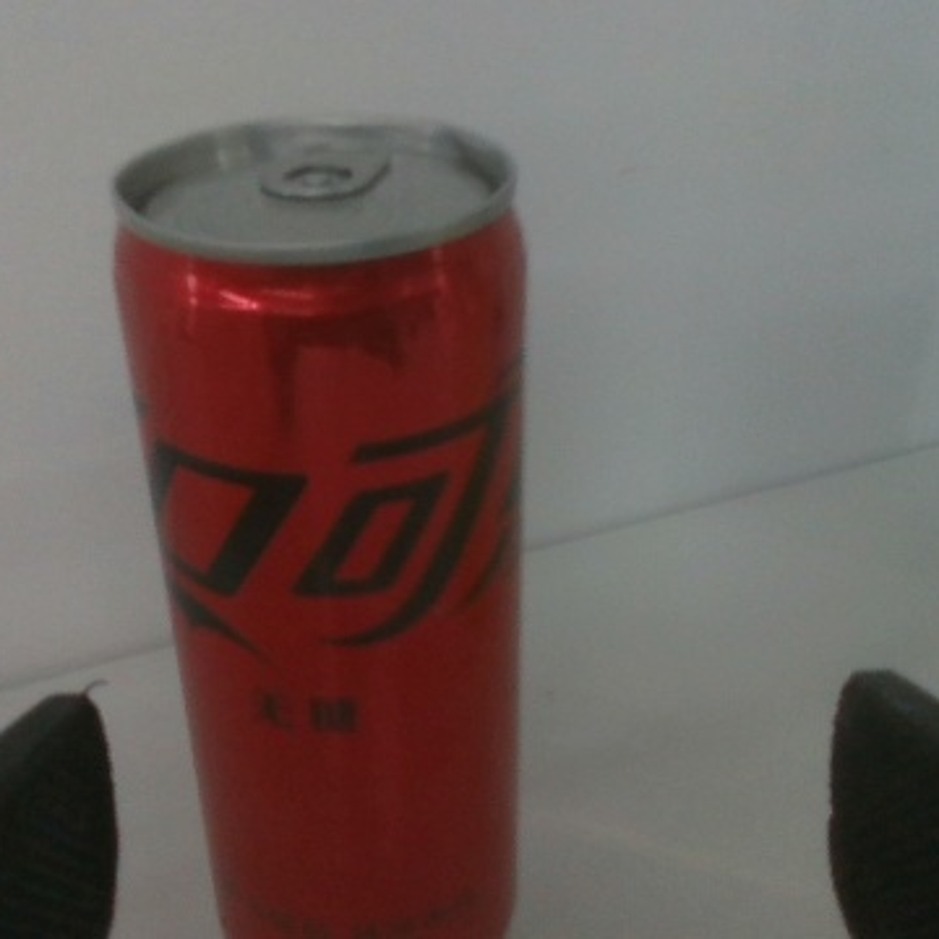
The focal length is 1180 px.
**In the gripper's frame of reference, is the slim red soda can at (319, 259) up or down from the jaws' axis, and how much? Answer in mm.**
43 mm up

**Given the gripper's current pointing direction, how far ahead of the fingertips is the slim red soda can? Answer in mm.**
36 mm

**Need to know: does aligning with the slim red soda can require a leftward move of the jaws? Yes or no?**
yes

